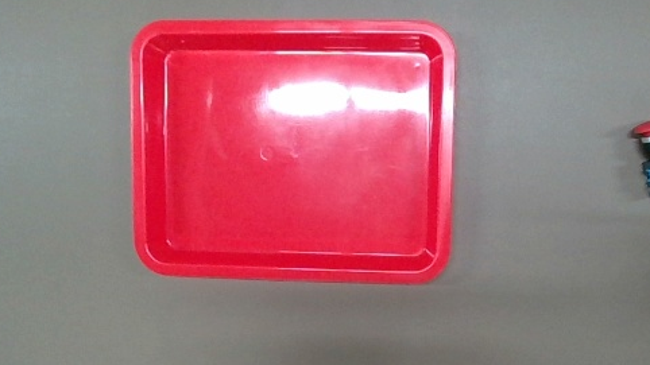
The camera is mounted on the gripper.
[INFO] depth at the red tray at column 153, row 150: 550 millimeters.
[INFO] estimated width of the red tray at column 153, row 150: 329 millimeters.
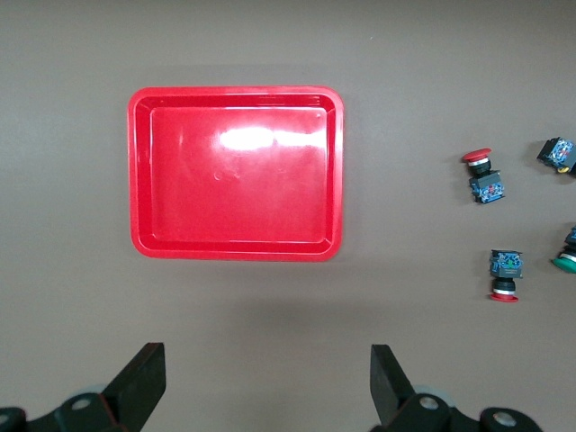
[INFO] depth at the red tray at column 236, row 90: 520 millimeters.
